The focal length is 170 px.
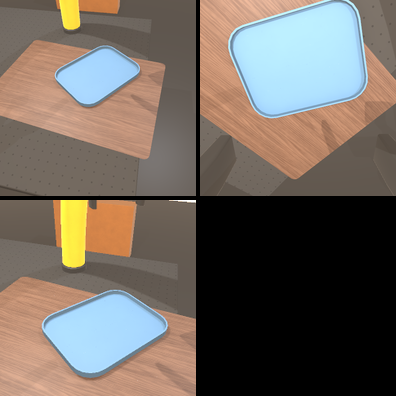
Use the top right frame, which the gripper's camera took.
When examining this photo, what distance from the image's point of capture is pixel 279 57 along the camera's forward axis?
0.37 meters

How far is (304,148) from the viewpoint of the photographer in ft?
1.51

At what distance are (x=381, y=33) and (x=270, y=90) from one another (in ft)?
0.88

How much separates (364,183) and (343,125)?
1234 mm

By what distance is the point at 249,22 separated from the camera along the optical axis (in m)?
0.35

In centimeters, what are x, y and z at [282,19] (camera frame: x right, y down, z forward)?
(-3.2, -15.7, 33.9)

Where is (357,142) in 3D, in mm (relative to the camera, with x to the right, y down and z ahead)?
(446, 333, 1236)

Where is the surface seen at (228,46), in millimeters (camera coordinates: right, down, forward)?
(-143, -106, 353)

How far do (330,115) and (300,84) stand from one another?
110mm

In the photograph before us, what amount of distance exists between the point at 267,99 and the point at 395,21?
0.32 metres

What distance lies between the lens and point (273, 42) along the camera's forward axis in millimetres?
357

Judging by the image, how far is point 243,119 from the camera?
0.43 m

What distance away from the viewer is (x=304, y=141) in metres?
0.45

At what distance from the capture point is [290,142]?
457 mm

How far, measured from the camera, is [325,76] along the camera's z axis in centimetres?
37.9

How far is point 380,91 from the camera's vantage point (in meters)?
0.39
